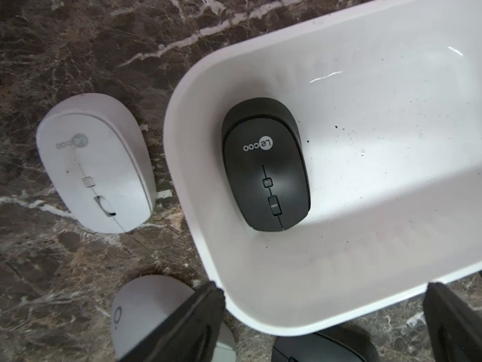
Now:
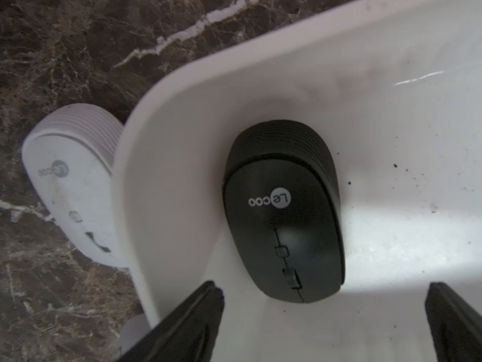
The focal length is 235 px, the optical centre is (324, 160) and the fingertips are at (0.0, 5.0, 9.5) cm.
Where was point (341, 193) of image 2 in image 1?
[303, 147]
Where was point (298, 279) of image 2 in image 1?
[279, 205]
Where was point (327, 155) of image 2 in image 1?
[293, 120]
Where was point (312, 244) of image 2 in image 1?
[289, 177]
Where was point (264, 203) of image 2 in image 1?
[255, 147]
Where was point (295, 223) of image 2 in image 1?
[276, 160]
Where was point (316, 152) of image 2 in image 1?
[286, 115]
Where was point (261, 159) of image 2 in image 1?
[251, 118]
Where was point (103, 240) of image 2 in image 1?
[111, 203]
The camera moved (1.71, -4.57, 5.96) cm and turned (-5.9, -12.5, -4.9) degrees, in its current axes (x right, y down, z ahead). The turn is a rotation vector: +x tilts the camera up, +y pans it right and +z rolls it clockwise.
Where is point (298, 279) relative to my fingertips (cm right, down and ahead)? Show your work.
Match in image 1: (279, 205)
Lens distortion: small
With the camera's turn undone = (279, 205) rotated by (5.9, 12.5, 4.9) degrees = (329, 178)
Shift in y = 178 - 279 = -101 px
Pixels from centre = 178 - 160 = 18 px
Depth = (focal length × move down - pixels from centre × move ahead) / shift = (235 × (-4.57) - 18 × 5.96) / (-101) = (-1073.95 - 107.28) / (-101) = -1181.23 / (-101) = 11.7 cm
Right of the camera ≈ -1.2 cm
Down from the camera ≈ 5.5 cm
From the fingertips = (right, down, depth) - fingertips = (-1.2, 5.5, 11.7) - (0.0, 5.0, 9.5) = (-1.2, 0.5, 2.2) cm
Between the fingers? no
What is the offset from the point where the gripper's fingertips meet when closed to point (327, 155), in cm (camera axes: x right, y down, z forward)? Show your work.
Match in image 1: (293, 120)
Lens distortion: small, but non-square pixels can throw off triangulation
Depth by eye ≈ 12.1 cm
Right of the camera = (x - centre x) × depth / focal length = (327 - 324) × 12.1 / 235 = 0.2 cm
Down from the camera = (y - centre y) × depth / focal length = (155 - 160) × 12.1 / 235 = -0.3 cm
From the fingertips = (right, down, depth) - fingertips = (0.2, -0.3, 12.1) - (0.0, 5.0, 9.5) = (0.2, -5.3, 2.6) cm
Between the fingers? no
